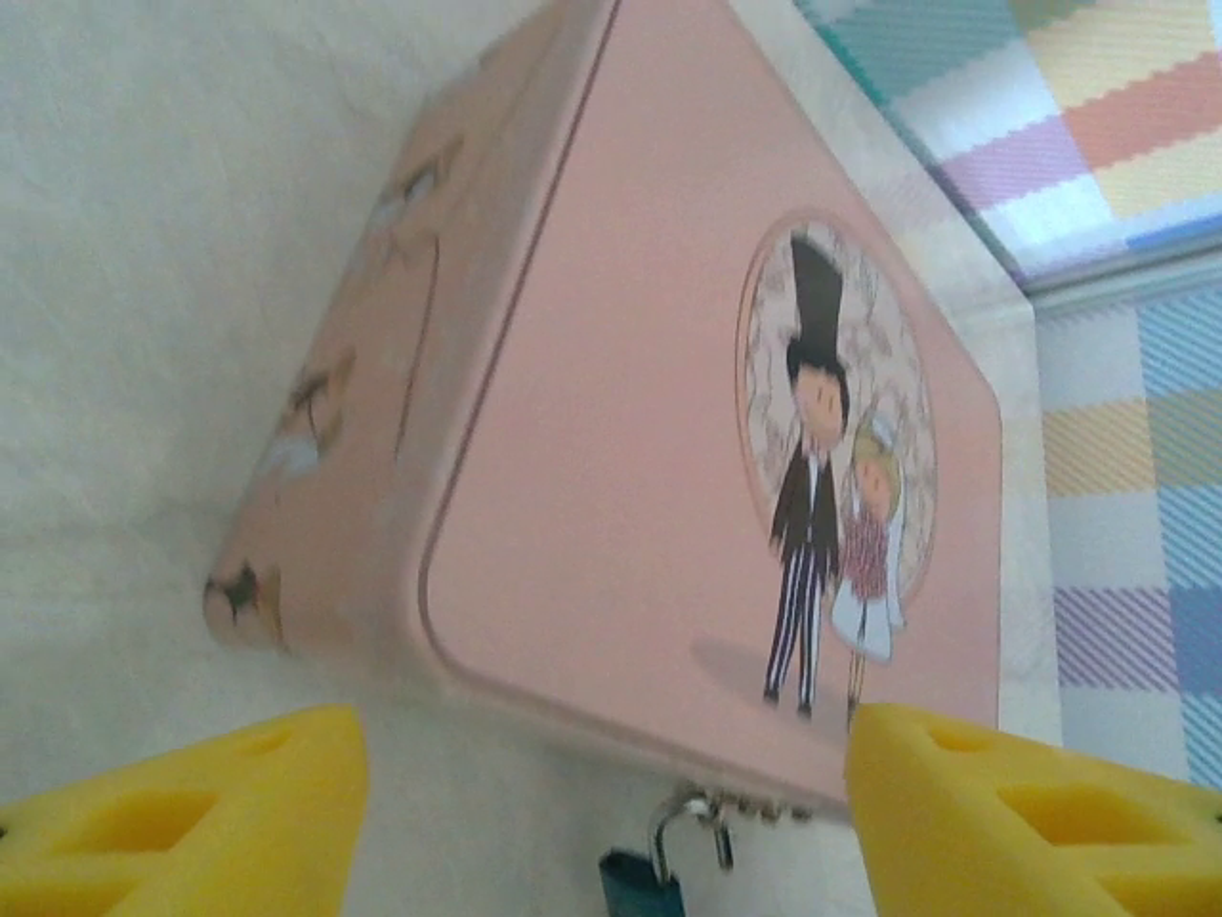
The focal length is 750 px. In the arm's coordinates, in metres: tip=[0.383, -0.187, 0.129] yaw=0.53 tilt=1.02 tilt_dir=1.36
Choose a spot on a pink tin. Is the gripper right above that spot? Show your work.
Pink tin: at (631, 463)
Going straight down, the gripper lands at: (235, 698)
Gap right in the picture ≈ 0.032 m
Gap up in the picture ≈ 0.045 m
Picture right, in the arm's axes = (cos(yaw), sin(yaw)) = (cos(0.53), sin(0.53)) = (0.863, 0.506)
Picture up, in the arm's axes = (-sin(yaw), cos(yaw)) = (-0.506, 0.863)
Move = gap right × picture right + gap up × picture up = 0.032 × (0.863, 0.506) + 0.045 × (-0.506, 0.863) = (0.005, 0.055) m
Goal = tip + move = (0.383, -0.187) + (0.005, 0.055) = (0.388, -0.132) m
Length of the move = √(0.005² + 0.055²) = 0.055 m
Lined up (within 0.02 m)? 0.055 ≥ 0.02, so no
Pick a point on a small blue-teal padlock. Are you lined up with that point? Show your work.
Small blue-teal padlock: at (638, 883)
Going straight down, the gripper lands at: (235, 698)
Gap right in the picture ≈ 0.095 m
Gap up in the picture ≈ -0.052 m
Picture right, in the arm's axes = (cos(yaw), sin(yaw)) = (cos(0.53), sin(0.53)) = (0.863, 0.506)
Picture up, in the arm's axes = (-sin(yaw), cos(yaw)) = (-0.506, 0.863)
Move = gap right × picture right + gap up × picture up = 0.095 × (0.863, 0.506) + (-0.052) × (-0.506, 0.863) = (0.108, 0.003) m
Goal = tip + move = (0.383, -0.187) + (0.108, 0.003) = (0.491, -0.184) m
Length of the move = √(0.108² + 0.003²) = 0.108 m
Lined up (within 0.02 m)? 0.108 ≥ 0.02, so no
